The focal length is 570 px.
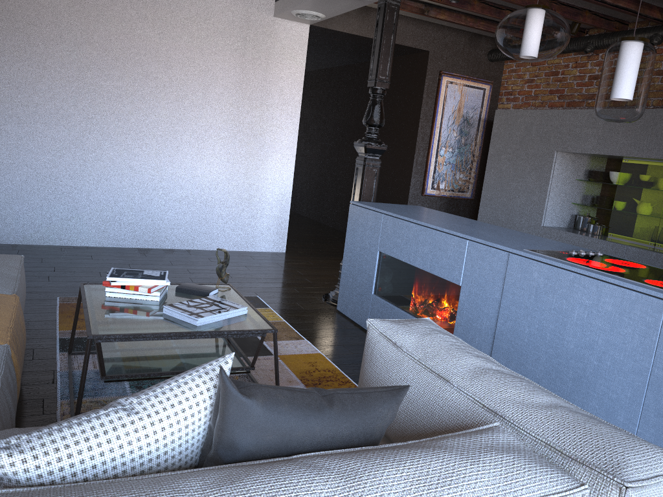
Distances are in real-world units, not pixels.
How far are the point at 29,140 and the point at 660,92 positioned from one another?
5703 millimetres

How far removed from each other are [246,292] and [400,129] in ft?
11.5

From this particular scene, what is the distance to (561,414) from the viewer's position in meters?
1.34

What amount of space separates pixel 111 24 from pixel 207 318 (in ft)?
12.7

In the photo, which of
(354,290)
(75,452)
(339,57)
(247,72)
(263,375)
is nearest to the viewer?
(75,452)

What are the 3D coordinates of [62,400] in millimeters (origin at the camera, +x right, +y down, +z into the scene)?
(-1151, 637, 2457)

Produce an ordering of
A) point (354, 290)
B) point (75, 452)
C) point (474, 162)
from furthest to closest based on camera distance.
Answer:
point (474, 162) > point (354, 290) > point (75, 452)

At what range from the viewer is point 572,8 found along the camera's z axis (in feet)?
17.1

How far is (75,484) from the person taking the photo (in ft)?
2.98

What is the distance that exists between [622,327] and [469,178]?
5.18 meters

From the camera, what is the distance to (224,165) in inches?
232

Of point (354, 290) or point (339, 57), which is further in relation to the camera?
point (339, 57)

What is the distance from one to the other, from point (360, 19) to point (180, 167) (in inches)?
98.0

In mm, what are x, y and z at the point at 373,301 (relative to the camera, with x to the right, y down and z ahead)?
(280, 333, 3845)

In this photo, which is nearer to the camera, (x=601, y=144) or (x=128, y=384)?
(x=128, y=384)

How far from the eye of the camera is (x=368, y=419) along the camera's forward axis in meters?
1.21

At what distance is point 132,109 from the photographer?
5.40m

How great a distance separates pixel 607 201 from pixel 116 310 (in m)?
4.64

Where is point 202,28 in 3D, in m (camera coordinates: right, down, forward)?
(-1.24, -2.15, 5.51)

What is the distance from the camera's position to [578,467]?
1177mm

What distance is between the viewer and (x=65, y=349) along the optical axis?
2996 mm

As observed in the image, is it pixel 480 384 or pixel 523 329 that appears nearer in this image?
pixel 480 384

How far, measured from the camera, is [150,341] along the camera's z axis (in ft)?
9.01
